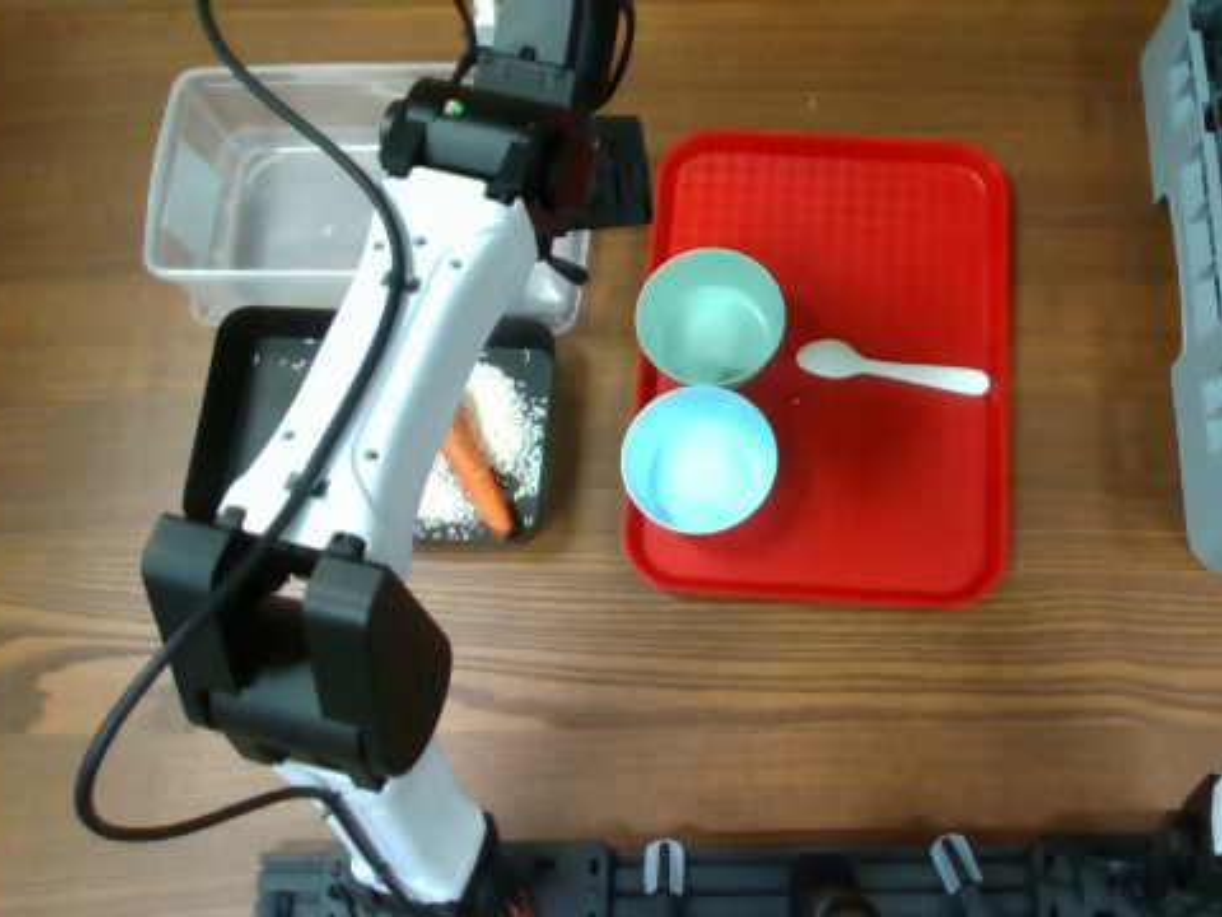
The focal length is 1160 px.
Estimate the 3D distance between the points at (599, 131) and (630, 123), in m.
0.035
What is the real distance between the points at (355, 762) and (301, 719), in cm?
2.8
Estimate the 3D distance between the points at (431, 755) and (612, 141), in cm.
36.9
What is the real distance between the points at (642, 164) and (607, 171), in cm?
3.2
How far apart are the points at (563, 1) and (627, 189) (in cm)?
17.4
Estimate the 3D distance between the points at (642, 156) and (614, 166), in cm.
2.9
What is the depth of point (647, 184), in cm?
73.4
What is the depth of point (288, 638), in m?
0.477
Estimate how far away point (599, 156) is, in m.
0.705
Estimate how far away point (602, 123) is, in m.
0.702
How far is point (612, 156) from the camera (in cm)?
70.7
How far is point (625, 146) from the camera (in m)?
0.733
